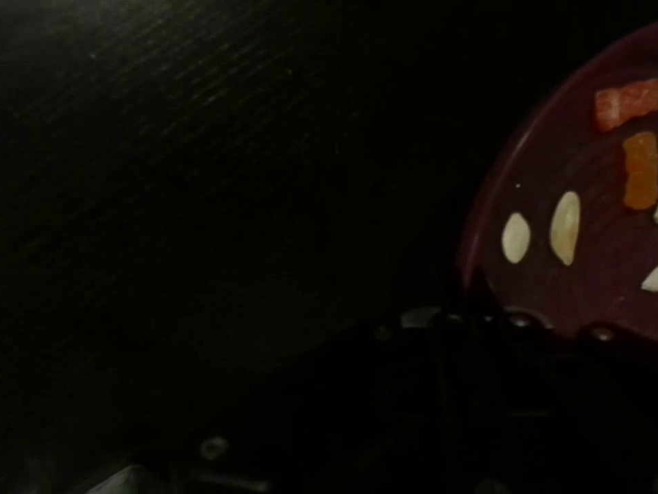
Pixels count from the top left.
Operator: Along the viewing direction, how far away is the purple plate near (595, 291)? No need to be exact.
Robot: 20 centimetres
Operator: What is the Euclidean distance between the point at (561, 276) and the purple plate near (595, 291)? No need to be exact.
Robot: 2 centimetres
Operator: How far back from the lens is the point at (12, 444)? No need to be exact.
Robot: 22 centimetres
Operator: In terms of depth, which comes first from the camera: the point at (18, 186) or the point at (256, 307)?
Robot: the point at (18, 186)
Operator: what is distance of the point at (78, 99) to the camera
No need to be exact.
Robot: 19 centimetres
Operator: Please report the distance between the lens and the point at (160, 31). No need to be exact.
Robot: 20 centimetres
